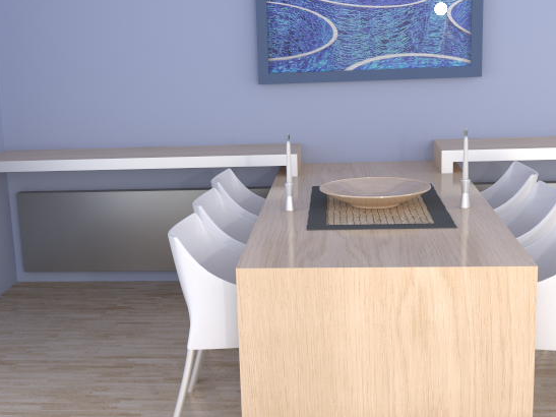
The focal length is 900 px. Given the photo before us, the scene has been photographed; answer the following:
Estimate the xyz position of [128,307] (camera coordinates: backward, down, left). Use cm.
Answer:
(-505, 56, 85)

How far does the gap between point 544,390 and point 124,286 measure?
8.73 ft

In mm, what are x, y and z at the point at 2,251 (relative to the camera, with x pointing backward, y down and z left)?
(-5411, 263, 1682)

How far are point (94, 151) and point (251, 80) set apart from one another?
40.2 inches

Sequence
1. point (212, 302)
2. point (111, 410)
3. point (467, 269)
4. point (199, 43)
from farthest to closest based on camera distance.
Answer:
point (199, 43) > point (111, 410) > point (212, 302) > point (467, 269)

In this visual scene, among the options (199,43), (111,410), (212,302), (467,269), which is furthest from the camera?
(199,43)

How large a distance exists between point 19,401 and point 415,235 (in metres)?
1.81

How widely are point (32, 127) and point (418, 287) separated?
3.18m

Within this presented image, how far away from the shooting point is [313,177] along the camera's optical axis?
16.0 ft

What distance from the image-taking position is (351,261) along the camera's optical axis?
314cm

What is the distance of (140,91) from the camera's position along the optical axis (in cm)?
535

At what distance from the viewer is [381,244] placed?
3369mm

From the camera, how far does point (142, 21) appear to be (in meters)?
5.27

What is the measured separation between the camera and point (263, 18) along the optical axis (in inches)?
203

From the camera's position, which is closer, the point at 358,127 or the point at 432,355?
the point at 432,355

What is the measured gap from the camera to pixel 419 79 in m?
5.23

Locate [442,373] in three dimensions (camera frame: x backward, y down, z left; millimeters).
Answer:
(-3118, 567, -563)

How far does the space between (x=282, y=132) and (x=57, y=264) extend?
161 cm

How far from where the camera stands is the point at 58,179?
550 centimetres

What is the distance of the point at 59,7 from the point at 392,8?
6.36 feet

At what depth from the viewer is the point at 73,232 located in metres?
5.48

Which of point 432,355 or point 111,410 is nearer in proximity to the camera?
point 432,355
